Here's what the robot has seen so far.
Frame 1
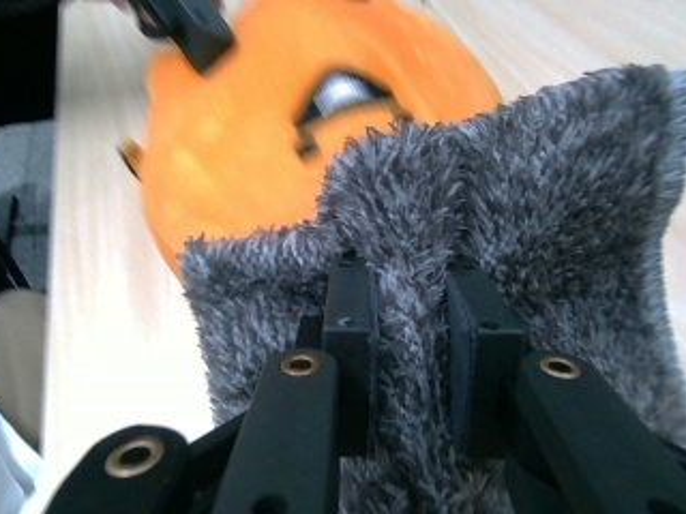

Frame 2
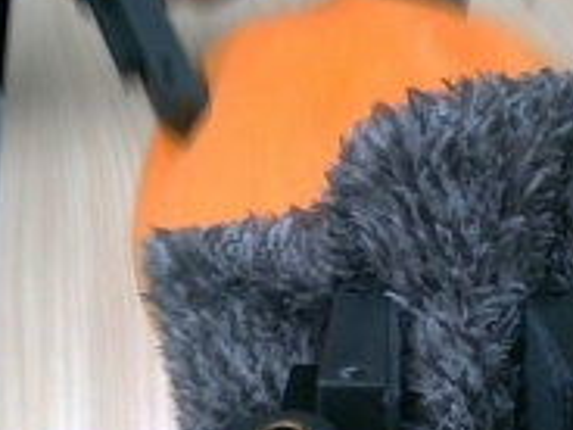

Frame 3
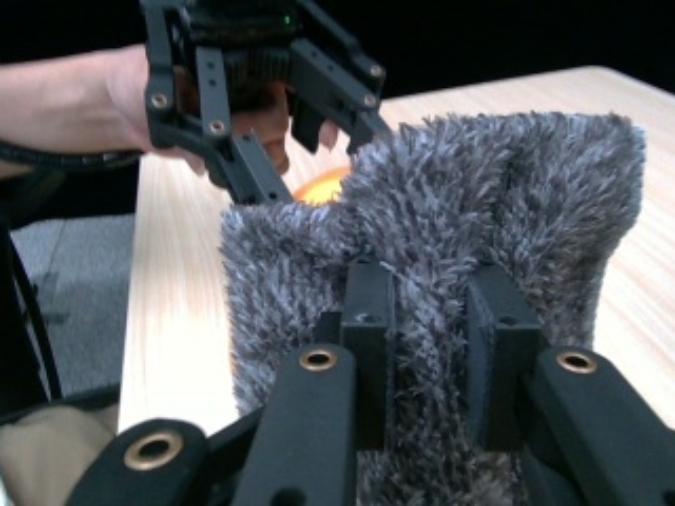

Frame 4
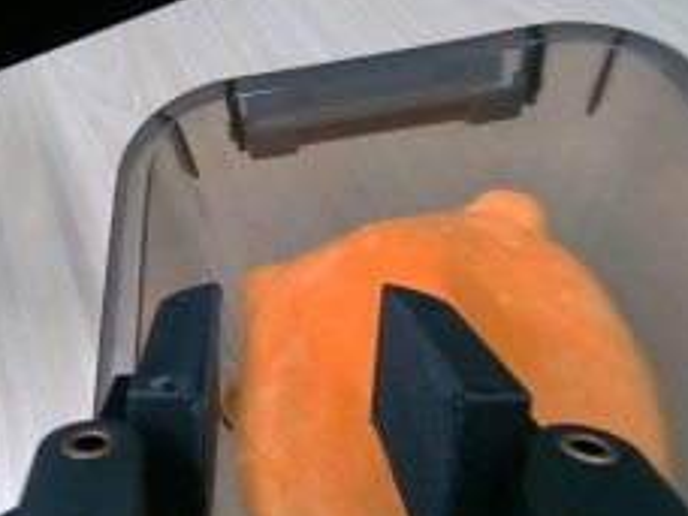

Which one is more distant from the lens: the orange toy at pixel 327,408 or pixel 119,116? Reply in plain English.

Checking the orange toy at pixel 327,408 against pixel 119,116, the farther from the camera turns out to be pixel 119,116.

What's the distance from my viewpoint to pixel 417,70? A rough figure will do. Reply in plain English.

The camera sees pixel 417,70 at a depth of 8 in.

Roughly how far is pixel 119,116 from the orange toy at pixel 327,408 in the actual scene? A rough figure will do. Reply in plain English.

The straight-line distance between pixel 119,116 and the orange toy at pixel 327,408 is 11 in.

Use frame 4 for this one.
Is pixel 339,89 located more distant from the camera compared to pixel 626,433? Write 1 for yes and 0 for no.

1

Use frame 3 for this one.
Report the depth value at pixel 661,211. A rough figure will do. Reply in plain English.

The camera is separated from pixel 661,211 by 13 in.

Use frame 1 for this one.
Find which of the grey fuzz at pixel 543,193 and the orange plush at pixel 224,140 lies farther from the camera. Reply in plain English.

Of the grey fuzz at pixel 543,193 and the orange plush at pixel 224,140, the more remote from the camera is the orange plush.

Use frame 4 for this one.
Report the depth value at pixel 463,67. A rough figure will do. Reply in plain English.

Measured from the camera, pixel 463,67 is 9 in away.

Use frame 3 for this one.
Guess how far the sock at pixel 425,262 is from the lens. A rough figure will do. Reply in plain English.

Measured from the camera, the sock at pixel 425,262 is 3 in away.

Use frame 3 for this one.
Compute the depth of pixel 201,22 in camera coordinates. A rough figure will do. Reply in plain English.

Pixel 201,22 sits 7 in from the camera.

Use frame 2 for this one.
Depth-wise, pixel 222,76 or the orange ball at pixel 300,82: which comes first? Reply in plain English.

Between pixel 222,76 and the orange ball at pixel 300,82, the lens is nearest to the orange ball at pixel 300,82.

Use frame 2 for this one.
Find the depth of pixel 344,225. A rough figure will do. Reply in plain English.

The camera sees pixel 344,225 at a depth of 3 in.

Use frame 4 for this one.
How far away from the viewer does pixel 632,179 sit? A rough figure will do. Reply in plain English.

The range from the camera to pixel 632,179 is 9 in.

